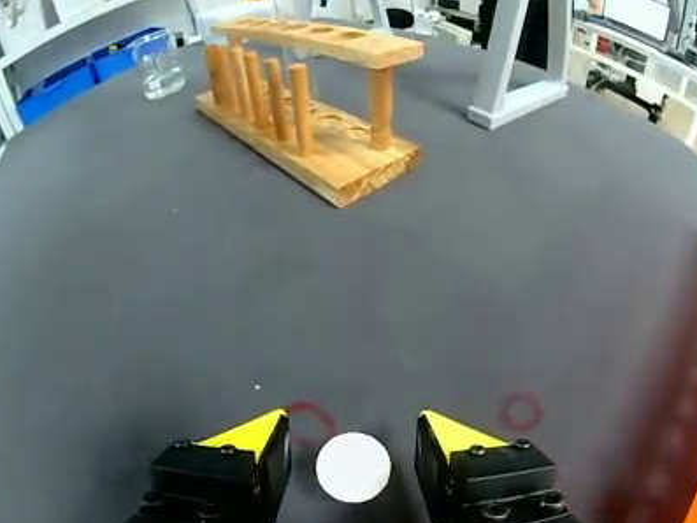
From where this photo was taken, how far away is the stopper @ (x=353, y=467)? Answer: Around 9.5 centimeters
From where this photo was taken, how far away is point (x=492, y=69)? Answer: Around 25.0 centimeters
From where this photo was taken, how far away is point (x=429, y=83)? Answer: Around 34.8 centimeters
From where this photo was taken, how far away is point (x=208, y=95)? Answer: Around 33.5 centimeters
